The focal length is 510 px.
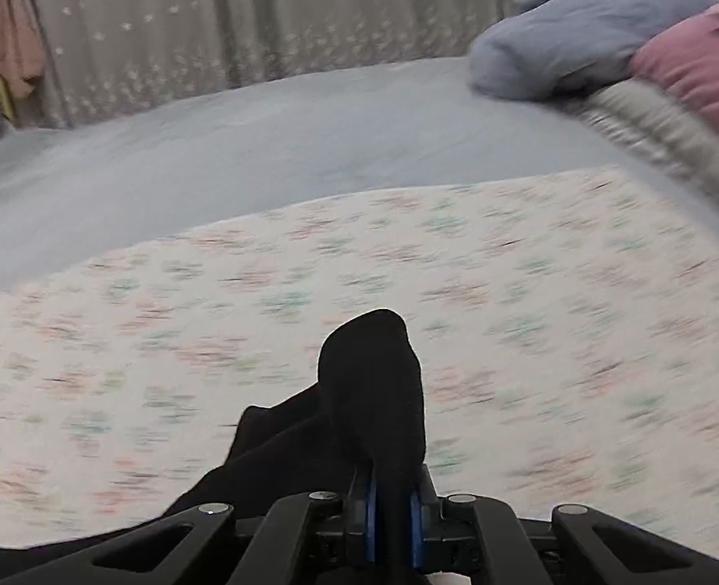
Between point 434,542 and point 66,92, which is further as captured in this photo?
point 66,92

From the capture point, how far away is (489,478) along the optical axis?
11.65 inches

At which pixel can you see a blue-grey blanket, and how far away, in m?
(597, 22), 0.788 m

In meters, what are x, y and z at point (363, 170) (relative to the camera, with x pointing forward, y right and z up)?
(0.686, 0.004, 0.170)

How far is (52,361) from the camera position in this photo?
42.9 cm

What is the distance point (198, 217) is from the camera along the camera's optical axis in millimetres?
624

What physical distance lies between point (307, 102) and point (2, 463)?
34.97 inches

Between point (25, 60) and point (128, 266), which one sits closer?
point (128, 266)

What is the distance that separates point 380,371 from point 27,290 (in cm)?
57.6

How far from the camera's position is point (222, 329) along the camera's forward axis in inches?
17.36

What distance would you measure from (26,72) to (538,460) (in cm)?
244.1

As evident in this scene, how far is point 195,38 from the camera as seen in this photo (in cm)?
190.8

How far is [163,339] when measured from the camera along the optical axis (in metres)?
0.438

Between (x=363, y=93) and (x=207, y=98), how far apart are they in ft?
1.424

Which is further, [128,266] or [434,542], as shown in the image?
[128,266]

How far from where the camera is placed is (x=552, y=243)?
502 mm

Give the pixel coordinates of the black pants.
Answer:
(374, 394)

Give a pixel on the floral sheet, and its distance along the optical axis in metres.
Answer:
(610, 327), 0.393 metres

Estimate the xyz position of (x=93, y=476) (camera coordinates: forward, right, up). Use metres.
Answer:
(0.324, -0.205, -0.132)

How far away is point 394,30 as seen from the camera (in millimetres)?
2048
